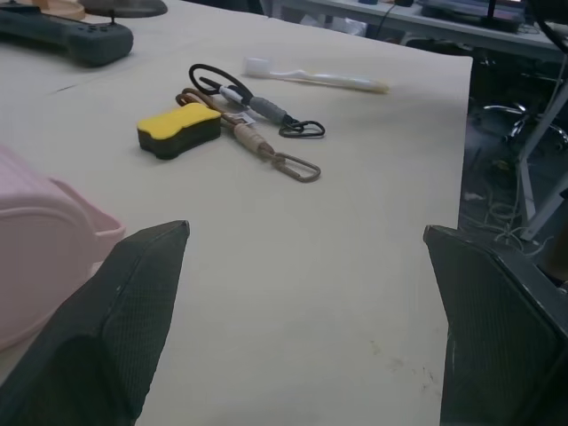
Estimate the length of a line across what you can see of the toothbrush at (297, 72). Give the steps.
Actual size ≈ 17.1 cm
Edge pixels: (244, 66), (384, 83)
Size in pixels = sqrt((384 - 244)^2 + (83 - 66)^2) = 141 px
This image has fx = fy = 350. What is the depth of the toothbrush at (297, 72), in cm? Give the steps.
Depth = focal length * actual size / size in pixels = 350 * 17.1 / 141 = 42.4 cm
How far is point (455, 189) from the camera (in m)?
0.276
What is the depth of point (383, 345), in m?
0.166
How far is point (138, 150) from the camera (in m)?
0.263
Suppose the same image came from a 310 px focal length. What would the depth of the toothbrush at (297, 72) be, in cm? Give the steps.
Depth = focal length * actual size / size in pixels = 310 * 17.1 / 141 = 37.6 cm
